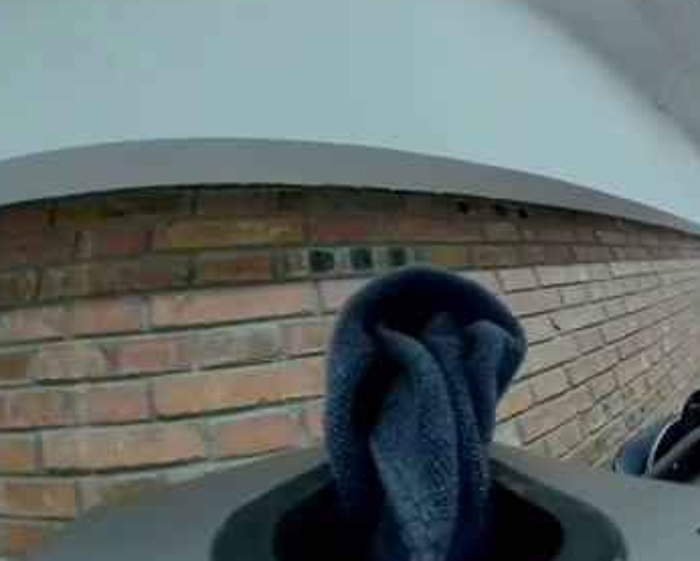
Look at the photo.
### Estimate how far the point at (322,304) lies from the point at (223,389) in the physical scene.
7.2 in

### Estimate how far the point at (294,389) lies from the point at (158,414) in the physical scene.
7.1 in

### Estimate how far the point at (179,294) lies from the point at (411,161) in the physical scene.
15.5 in

### i need the depth for the point at (318,304)
18.1 in

### Where along the depth axis is the point at (223,389), counting from the camera?
15.2 in

### Check: the point at (294,389) nearer than 7 in to camera? Write 1 for yes and 0 for no.
0

